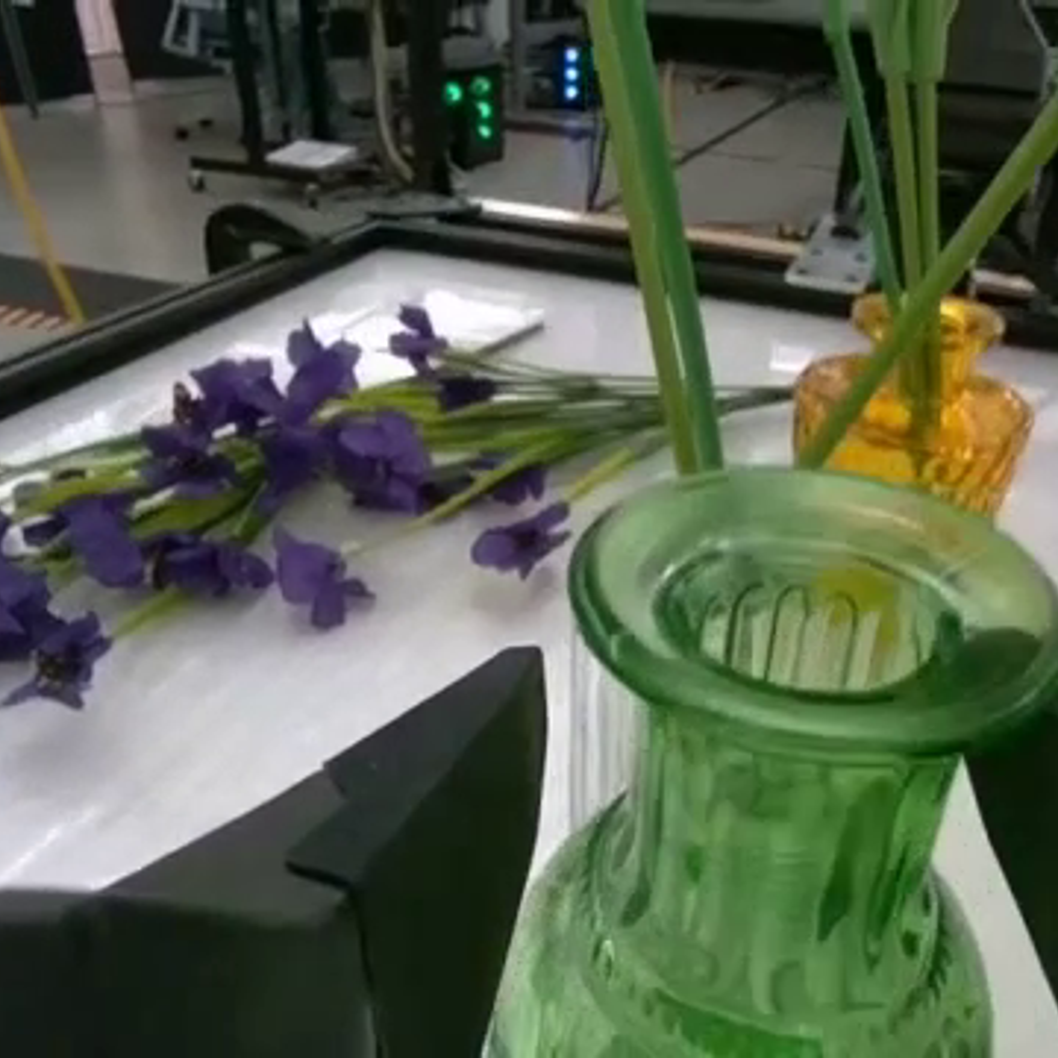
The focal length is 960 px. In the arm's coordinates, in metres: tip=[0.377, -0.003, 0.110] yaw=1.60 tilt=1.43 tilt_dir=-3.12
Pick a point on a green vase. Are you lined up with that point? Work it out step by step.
Green vase: at (792, 771)
Where the gripper would land if lowered vertically: (755, 705)
Gap right in the image ≈ 0.000 m
Gap up in the image ≈ -0.024 m
Image right, in the arm's axes = (cos(yaw), sin(yaw)) = (cos(1.60), sin(1.60)) = (-0.029, 1.000)
Image up, in the arm's axes = (-sin(yaw), cos(yaw)) = (-1.000, -0.029)
Move = gap right × image right + gap up × image up = 0.000 × (-0.029, 1.000) + (-0.024) × (-1.000, -0.029) = (0.024, 0.001) m
New position = tip + move = (0.377, -0.003) + (0.024, 0.001) = (0.401, -0.002) m
Length of the move = √(0.024² + 0.001²) = 0.024 m
Lined up (within 0.02 m)? 0.024 ≥ 0.02, so no
